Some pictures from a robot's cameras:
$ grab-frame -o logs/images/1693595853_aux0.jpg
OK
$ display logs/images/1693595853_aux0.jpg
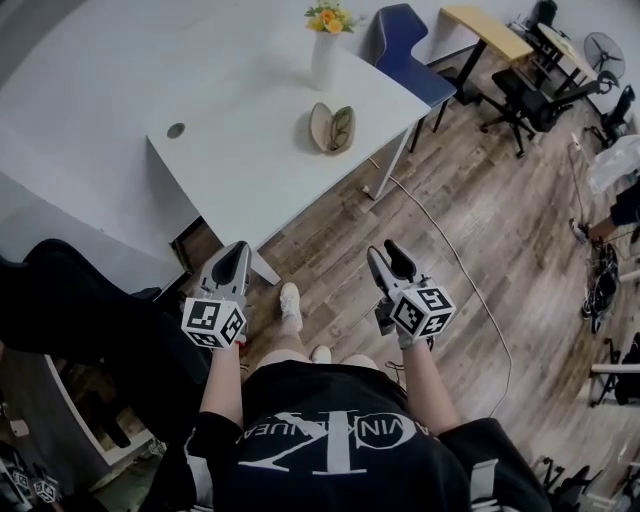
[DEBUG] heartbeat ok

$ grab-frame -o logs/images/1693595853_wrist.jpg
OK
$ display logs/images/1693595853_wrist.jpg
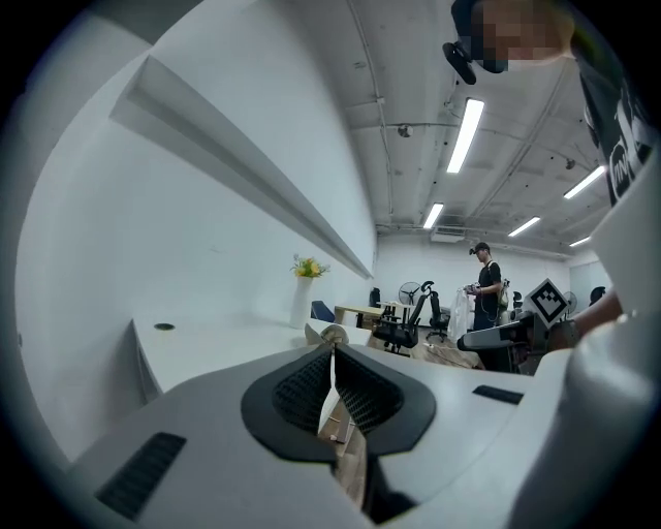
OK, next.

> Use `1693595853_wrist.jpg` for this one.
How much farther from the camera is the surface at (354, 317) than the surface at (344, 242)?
1.49 metres
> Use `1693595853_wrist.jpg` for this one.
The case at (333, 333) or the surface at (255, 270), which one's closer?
The case at (333, 333)
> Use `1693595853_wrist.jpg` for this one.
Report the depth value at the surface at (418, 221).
4.62 metres
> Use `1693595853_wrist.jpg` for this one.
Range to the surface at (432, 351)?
2.45 metres
